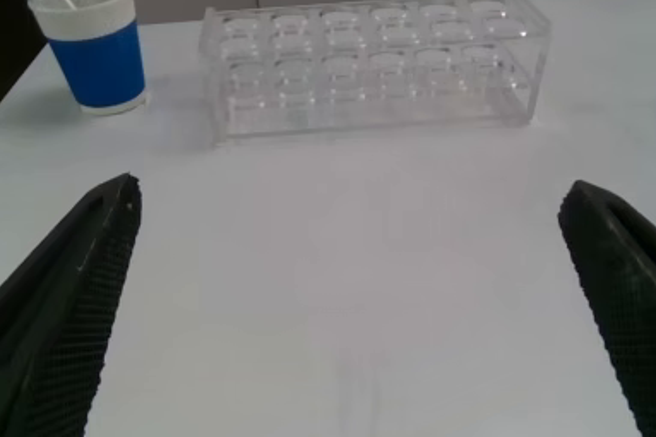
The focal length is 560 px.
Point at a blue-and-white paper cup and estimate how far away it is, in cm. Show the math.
Position in the image: (89, 31)
Edges: (54, 51), (137, 40)
Size in pixels = √((137 − 54)² + (51 − 40)²) = 84 px
Physical size ≈ 6.2 cm
Distance from the camera = focal length × physical size / size in pixels = 560 × 6.2 / 84 = 41.3 cm
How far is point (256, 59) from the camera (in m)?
0.38
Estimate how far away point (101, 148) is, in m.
0.42
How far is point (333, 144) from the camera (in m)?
0.41
